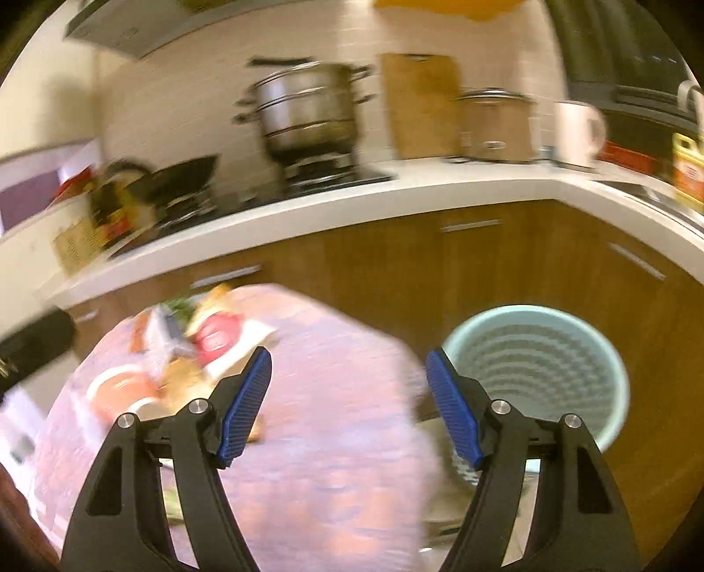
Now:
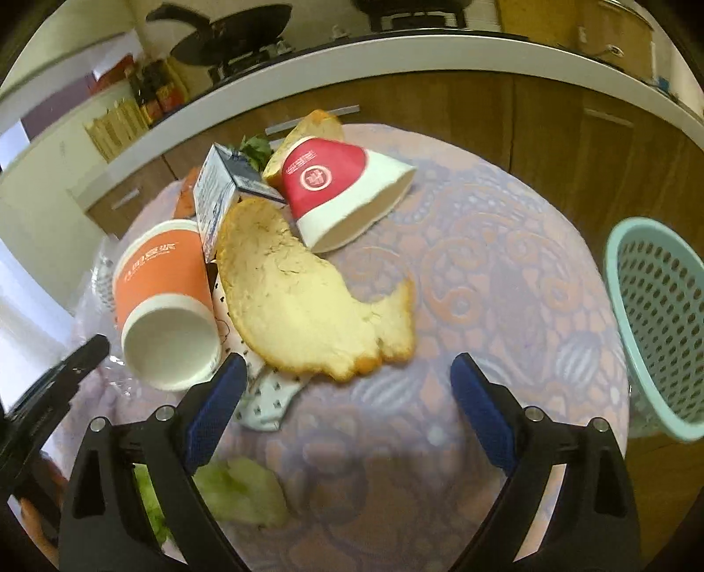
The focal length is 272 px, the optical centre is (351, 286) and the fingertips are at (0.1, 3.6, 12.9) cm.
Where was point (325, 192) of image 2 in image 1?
[219, 351]
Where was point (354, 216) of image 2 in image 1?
[235, 365]
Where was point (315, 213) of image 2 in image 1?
[214, 363]
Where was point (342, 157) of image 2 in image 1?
[232, 326]
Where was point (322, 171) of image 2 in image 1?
[218, 337]
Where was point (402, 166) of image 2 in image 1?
[269, 329]
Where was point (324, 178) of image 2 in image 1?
[219, 342]
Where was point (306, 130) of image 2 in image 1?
[213, 304]
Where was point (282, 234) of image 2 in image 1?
[195, 376]
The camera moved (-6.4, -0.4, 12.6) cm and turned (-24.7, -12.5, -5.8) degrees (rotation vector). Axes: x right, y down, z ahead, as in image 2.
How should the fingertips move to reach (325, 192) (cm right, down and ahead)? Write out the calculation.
In image 1: (219, 351)
Lens distortion: too large to triangulate
Depth ≈ 16.5 cm
Right of the camera ≈ -1.6 cm
Down from the camera ≈ -6.0 cm
From the fingertips = (right, down, depth) − fingertips = (-1.6, -6.0, 16.5) − (0.1, 3.6, 12.9) = (-1.7, -9.6, 3.6) cm
Would the fingertips close on that exact spot? no
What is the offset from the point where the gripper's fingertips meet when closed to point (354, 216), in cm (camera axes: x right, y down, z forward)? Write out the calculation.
In image 1: (235, 365)
Lens distortion: too large to triangulate
Depth ≈ 16.2 cm
Right of the camera = (x − centre x) × depth / focal length = (354 − 351) × 16.2 / 272 = 0.2 cm
Down from the camera = (y − centre y) × depth / focal length = (216 − 286) × 16.2 / 272 = -4.2 cm
From the fingertips = (right, down, depth) − fingertips = (0.2, -4.2, 16.2) − (0.1, 3.6, 12.9) = (0.1, -7.8, 3.3) cm
Would the fingertips close on that exact spot? no
